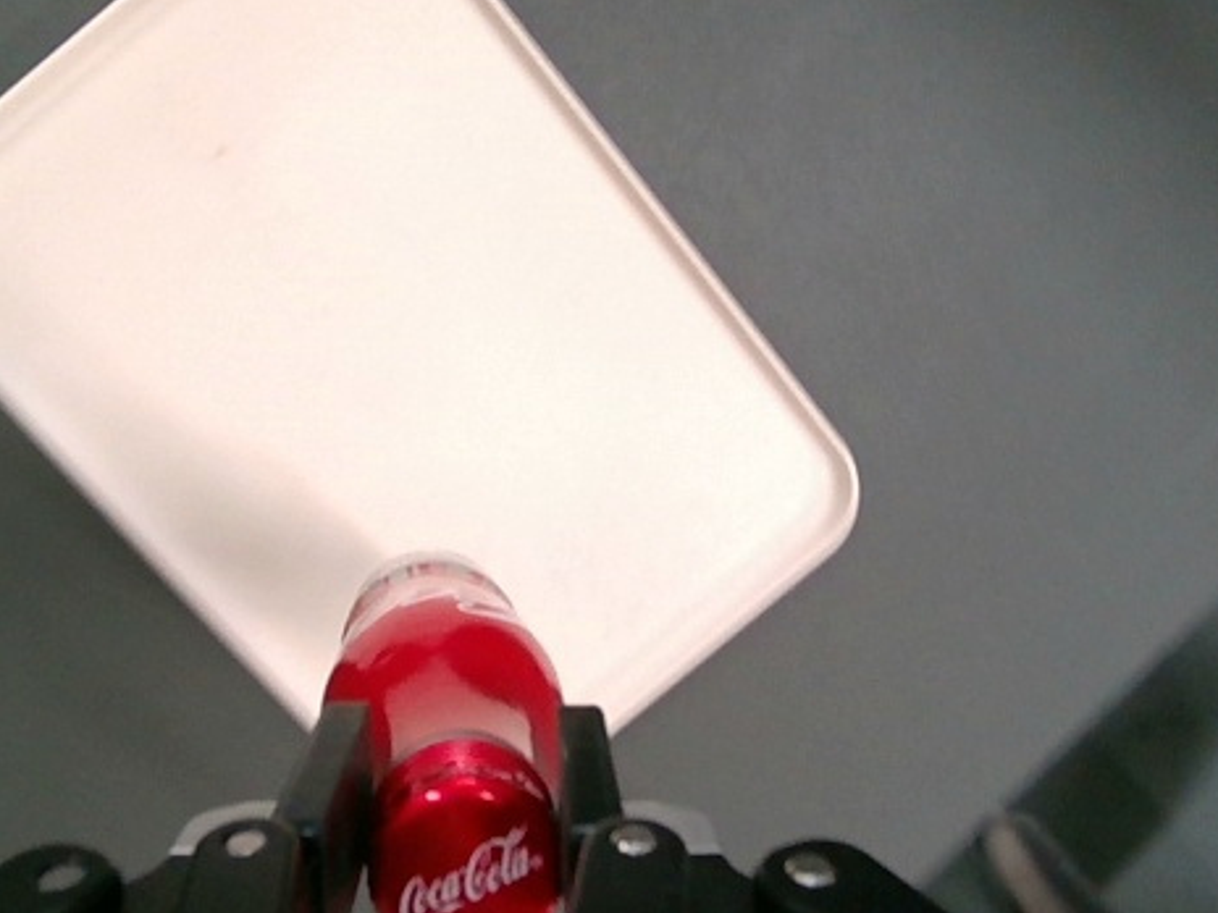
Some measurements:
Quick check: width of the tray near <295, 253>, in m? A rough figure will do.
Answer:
0.26 meters.
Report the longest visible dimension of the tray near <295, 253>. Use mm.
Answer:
365 millimeters.
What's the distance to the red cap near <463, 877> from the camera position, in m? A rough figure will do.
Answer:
0.13 meters.
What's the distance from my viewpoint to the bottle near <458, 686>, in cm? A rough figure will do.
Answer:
16 centimeters.
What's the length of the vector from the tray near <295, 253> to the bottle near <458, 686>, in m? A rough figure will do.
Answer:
0.28 meters.
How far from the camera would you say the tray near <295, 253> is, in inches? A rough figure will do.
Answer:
16 inches.
